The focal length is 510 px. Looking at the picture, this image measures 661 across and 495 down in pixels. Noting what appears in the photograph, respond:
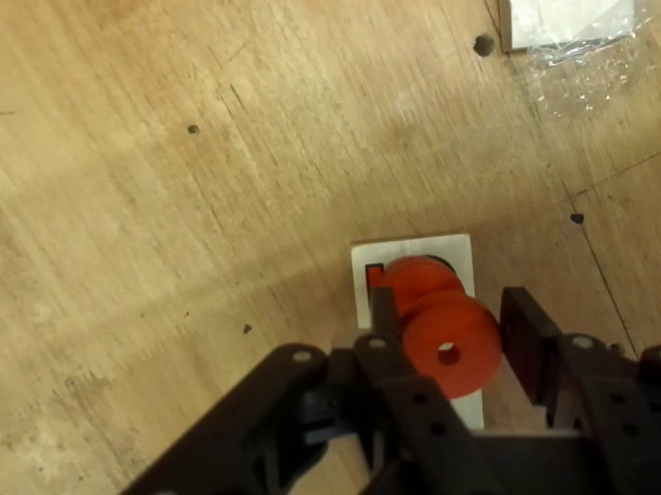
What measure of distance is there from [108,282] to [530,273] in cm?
19.5

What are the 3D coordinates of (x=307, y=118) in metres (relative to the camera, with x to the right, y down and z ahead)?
(-0.010, -0.057, 0.224)

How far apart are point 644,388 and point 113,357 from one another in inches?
8.42

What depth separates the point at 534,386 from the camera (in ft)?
0.44

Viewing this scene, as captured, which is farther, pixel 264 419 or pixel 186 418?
pixel 186 418

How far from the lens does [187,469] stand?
0.281ft

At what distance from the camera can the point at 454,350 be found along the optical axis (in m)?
0.17

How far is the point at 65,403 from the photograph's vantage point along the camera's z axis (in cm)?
24.1

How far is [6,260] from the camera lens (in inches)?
9.14

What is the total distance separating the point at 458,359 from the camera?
165 millimetres

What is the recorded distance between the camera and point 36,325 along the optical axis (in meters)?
0.24

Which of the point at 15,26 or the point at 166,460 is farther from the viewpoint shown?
the point at 15,26

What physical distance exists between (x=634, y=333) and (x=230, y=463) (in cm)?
22.4

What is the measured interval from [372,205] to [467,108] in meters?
0.06

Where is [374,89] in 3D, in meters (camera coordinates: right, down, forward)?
(0.019, -0.070, 0.223)

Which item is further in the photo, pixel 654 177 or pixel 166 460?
pixel 654 177

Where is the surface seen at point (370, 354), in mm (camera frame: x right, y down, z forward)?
(10, 26, 120)

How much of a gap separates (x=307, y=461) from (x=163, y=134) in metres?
0.16

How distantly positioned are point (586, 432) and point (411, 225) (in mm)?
148

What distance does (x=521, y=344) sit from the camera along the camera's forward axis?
0.477 feet

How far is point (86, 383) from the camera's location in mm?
240
